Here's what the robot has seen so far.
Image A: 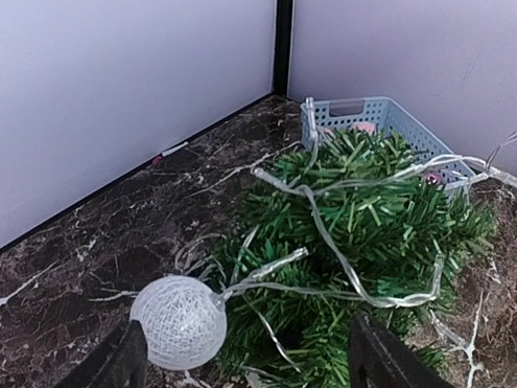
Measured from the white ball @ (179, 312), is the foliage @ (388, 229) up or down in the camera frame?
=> Up.
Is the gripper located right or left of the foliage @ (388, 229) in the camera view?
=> Left.
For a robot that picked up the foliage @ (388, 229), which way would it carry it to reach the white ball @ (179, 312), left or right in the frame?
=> Left.
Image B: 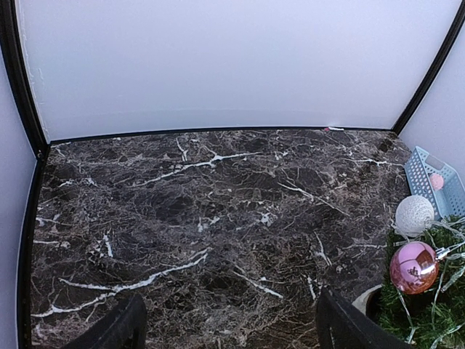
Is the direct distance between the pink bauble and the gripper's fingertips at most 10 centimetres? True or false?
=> False.
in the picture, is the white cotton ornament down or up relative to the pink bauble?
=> Up.
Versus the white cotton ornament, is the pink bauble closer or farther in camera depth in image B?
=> Closer.
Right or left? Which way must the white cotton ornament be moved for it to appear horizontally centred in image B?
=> Left.
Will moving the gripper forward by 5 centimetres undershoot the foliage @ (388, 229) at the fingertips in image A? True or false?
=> True.
